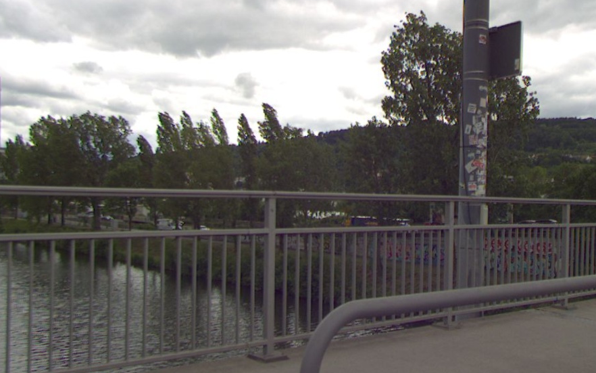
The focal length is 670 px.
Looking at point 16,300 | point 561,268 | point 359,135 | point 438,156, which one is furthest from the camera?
point 359,135

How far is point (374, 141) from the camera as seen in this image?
248 feet

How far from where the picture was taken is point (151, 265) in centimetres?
489

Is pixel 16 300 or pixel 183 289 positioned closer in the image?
pixel 16 300

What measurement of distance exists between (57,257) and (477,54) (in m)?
5.25

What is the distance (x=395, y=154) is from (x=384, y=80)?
755 centimetres

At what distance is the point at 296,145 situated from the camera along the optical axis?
8001 cm

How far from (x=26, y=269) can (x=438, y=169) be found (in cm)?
5749

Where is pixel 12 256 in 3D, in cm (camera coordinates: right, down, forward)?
(-178, 42, 433)

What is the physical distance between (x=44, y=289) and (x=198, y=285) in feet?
3.77

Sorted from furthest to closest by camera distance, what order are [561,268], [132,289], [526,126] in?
1. [526,126]
2. [561,268]
3. [132,289]

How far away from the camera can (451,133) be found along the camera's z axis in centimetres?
6100

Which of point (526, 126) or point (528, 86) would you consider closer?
point (528, 86)

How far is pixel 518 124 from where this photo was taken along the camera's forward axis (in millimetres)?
62147

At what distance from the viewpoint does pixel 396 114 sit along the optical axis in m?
68.7

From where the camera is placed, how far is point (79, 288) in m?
4.58

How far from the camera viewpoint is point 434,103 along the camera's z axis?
66018 millimetres

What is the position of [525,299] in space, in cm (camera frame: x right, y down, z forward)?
(265, 126, 761)

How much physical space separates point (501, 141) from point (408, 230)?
59090 millimetres

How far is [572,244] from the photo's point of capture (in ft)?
26.9

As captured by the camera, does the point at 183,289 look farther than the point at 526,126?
No

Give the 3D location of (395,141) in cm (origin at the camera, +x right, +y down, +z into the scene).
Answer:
(1075, -468, 7213)

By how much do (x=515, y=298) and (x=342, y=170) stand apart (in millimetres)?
65769
